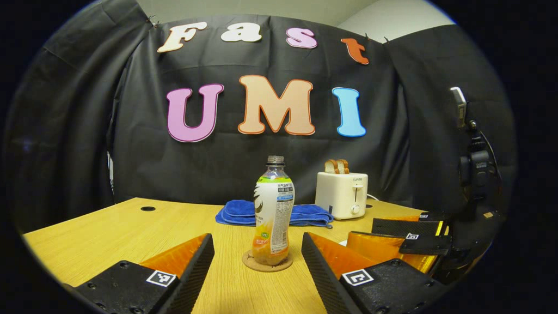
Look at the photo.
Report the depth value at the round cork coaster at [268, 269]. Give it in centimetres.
It's 22.4 centimetres away.
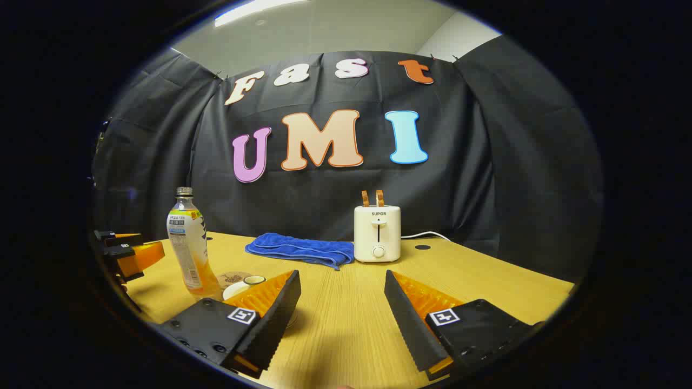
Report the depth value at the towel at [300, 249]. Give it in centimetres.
It's 47.4 centimetres away.
